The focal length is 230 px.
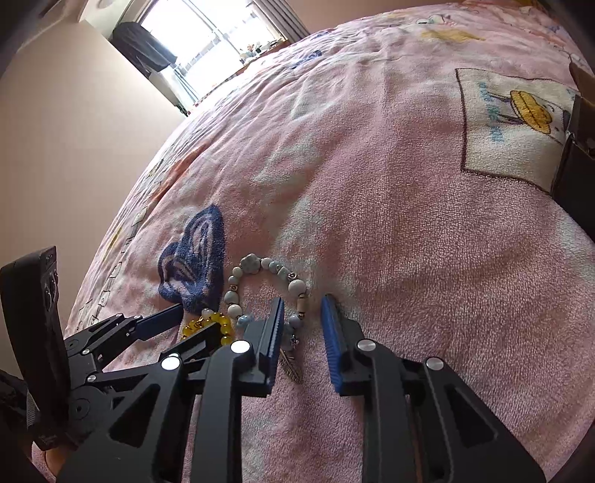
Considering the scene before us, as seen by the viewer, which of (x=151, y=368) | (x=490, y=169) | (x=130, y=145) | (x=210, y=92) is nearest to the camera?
(x=151, y=368)

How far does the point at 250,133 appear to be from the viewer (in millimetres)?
271

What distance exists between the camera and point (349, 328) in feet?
0.28

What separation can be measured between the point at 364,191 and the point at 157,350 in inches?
8.35

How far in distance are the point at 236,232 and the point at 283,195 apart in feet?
0.16

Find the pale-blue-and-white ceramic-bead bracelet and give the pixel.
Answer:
(260, 286)

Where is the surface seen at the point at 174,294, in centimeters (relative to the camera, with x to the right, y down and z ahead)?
(-12.0, 4.7, 19.1)

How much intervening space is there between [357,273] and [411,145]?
0.273 feet

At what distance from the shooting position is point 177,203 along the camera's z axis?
0.28 meters

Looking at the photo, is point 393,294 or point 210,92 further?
point 210,92

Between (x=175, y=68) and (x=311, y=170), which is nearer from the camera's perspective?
(x=311, y=170)

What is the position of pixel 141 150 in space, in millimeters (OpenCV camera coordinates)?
(-1286, -769, 1417)

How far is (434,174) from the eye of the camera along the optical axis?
99mm

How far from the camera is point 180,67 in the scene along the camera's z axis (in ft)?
6.54

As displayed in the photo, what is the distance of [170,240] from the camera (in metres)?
0.24

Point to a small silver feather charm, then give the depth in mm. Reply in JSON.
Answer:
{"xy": [292, 366], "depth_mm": 106}

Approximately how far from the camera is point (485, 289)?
6.5 cm

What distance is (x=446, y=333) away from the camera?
0.228ft

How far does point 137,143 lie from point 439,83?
2.02 metres
